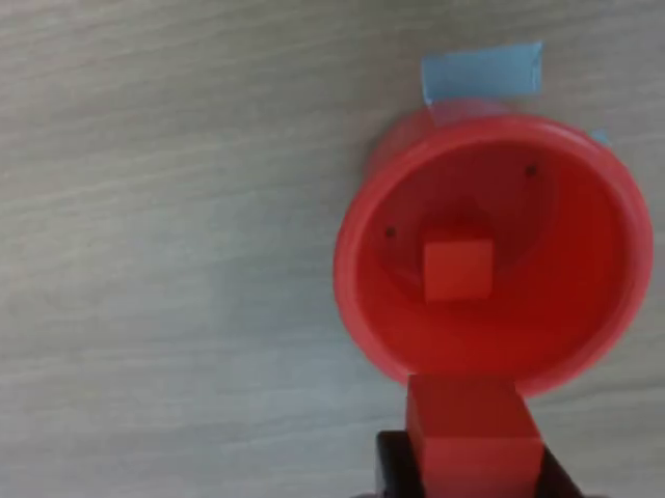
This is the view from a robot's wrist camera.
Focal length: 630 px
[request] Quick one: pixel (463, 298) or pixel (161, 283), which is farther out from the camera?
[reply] pixel (161, 283)
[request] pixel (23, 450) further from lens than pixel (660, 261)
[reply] Yep
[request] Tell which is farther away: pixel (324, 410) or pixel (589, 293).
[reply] pixel (324, 410)
